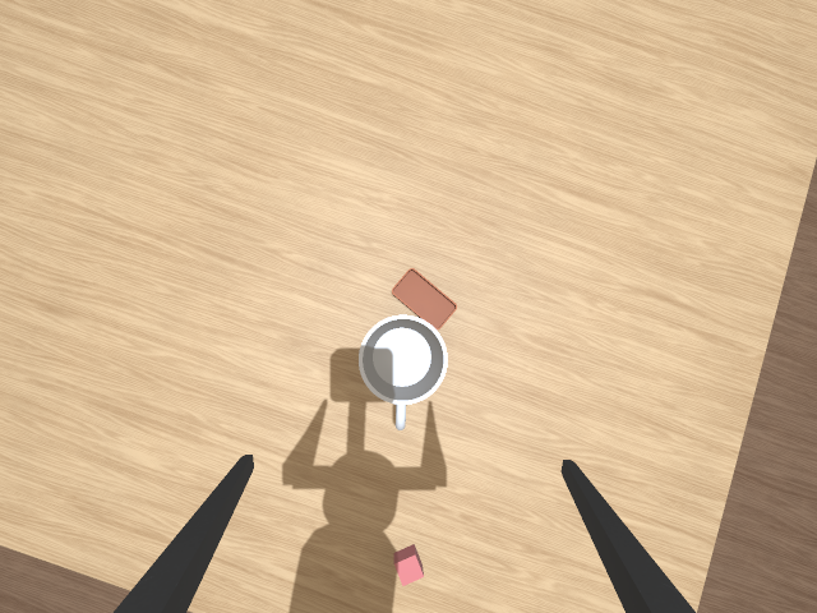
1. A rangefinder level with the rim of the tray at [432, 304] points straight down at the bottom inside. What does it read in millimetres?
around 8 millimeters
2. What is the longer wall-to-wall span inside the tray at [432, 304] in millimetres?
around 68 millimeters
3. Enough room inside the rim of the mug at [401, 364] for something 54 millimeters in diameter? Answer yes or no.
yes
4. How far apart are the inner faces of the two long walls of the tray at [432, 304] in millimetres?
around 35 millimeters
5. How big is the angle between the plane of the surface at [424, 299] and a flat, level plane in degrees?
around 0 degrees
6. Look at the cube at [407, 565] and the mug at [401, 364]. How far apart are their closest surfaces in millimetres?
around 135 millimeters
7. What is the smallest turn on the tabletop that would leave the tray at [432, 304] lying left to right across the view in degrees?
around 40 degrees
